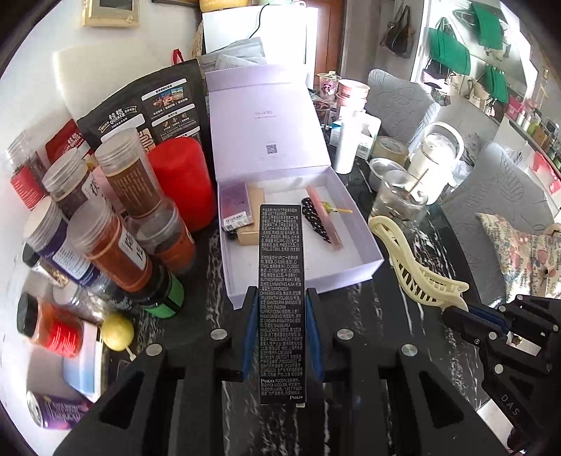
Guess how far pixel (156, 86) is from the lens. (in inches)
10 in.
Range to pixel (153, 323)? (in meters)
0.28 m.
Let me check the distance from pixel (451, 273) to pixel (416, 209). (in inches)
7 in.
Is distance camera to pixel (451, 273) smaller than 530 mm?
Yes.
